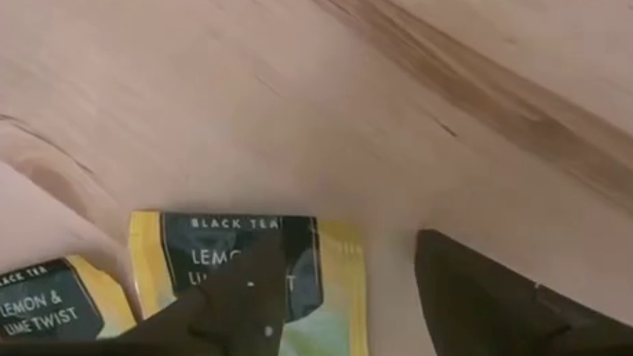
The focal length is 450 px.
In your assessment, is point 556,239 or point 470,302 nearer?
point 470,302

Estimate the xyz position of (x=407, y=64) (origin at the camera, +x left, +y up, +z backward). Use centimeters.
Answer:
(-2.0, 2.5, -9.8)

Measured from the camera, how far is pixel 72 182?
0.414 feet

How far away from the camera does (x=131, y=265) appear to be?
130 mm

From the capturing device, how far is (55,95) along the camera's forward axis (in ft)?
0.392

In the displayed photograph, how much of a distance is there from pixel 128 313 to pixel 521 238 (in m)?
0.110

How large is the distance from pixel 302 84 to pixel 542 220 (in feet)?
0.207

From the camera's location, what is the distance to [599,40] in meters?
0.089

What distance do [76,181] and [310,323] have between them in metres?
0.077

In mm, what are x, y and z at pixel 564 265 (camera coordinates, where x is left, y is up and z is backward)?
(-57, -20, -103)

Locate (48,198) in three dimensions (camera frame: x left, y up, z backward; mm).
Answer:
(78, -6, -130)

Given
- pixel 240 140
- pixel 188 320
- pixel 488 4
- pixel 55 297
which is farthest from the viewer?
pixel 55 297

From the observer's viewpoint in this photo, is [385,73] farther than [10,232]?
No

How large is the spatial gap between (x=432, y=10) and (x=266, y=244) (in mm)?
60

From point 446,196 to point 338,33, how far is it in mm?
45

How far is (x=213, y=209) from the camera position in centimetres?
11.8

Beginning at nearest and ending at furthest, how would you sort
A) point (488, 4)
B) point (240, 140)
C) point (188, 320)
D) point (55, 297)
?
point (188, 320)
point (488, 4)
point (240, 140)
point (55, 297)

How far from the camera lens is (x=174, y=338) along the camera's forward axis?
0.056 metres

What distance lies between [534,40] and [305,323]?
85mm

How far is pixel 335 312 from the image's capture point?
11.4 centimetres

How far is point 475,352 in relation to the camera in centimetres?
8.0

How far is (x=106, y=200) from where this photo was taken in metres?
0.125
